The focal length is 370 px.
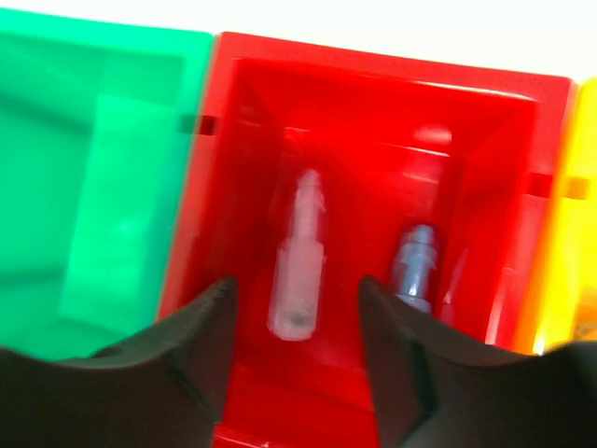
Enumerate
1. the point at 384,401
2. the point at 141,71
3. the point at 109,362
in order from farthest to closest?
the point at 141,71, the point at 384,401, the point at 109,362

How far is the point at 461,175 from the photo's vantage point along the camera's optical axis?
17.9cm

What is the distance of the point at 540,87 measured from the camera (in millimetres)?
113

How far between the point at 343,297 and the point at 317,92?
105 millimetres

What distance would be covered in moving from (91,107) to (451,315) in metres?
0.23

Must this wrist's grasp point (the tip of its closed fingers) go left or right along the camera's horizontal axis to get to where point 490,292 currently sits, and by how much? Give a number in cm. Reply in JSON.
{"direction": "right", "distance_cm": 6.2}

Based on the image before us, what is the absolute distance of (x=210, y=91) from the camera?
0.429 ft

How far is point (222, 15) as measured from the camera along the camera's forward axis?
0.710 ft

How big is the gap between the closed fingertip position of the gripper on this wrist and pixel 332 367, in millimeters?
71

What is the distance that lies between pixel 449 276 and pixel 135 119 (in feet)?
0.65

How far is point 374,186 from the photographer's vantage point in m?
0.19

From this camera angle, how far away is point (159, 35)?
13.7 cm

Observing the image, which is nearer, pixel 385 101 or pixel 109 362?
pixel 109 362

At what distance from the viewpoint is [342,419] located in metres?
0.18

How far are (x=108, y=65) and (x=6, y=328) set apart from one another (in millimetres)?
149

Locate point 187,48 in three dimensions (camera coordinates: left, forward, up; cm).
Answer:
(4.3, 13.5, 6.6)

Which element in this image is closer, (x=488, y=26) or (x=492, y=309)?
(x=492, y=309)

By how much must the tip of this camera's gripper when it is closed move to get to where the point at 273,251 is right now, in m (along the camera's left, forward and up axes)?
(0.014, 0.053, 0.010)

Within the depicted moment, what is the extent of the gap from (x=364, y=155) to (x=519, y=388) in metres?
0.16

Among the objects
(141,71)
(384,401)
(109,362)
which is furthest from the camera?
(141,71)

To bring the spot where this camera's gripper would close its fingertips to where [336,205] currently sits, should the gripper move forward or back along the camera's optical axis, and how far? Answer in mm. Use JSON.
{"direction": "forward", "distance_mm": 47}

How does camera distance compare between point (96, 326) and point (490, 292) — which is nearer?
point (490, 292)

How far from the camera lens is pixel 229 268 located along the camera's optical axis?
166 mm

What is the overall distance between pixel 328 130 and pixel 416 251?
0.07 meters

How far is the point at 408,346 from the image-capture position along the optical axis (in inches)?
3.12

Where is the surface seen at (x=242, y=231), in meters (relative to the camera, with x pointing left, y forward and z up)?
(0.028, 0.171, -0.003)

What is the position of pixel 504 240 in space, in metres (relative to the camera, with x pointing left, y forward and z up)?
(-0.063, 0.115, -0.004)
